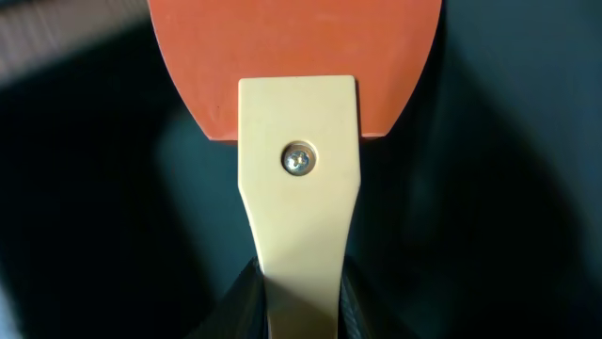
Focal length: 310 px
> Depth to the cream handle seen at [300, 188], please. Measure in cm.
7.8 centimeters
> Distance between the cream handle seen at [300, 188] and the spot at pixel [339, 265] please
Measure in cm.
2.3 centimeters
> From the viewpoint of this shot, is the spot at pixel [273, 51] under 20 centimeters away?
yes
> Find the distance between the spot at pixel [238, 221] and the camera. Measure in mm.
173 millimeters
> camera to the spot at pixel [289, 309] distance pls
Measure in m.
0.080 meters
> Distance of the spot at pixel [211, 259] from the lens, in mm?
170 millimeters
